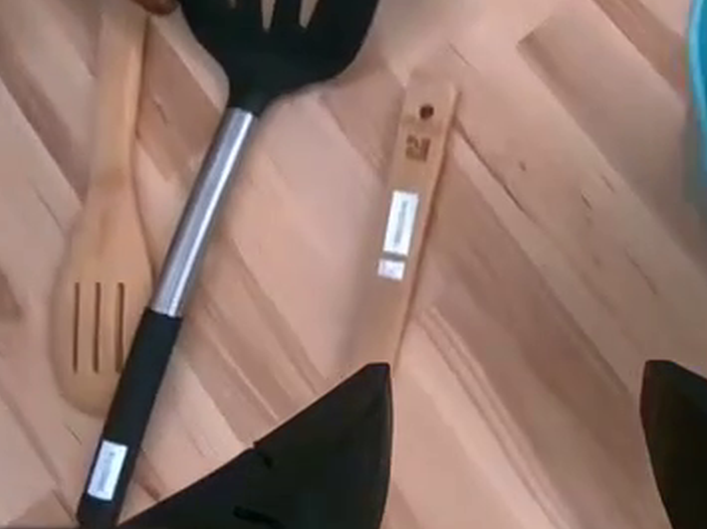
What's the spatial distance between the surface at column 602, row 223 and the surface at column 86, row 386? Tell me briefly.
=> Around 266 mm, point to point.
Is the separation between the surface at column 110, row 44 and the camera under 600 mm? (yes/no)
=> Yes.
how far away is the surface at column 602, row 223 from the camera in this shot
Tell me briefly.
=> 284 mm or so.
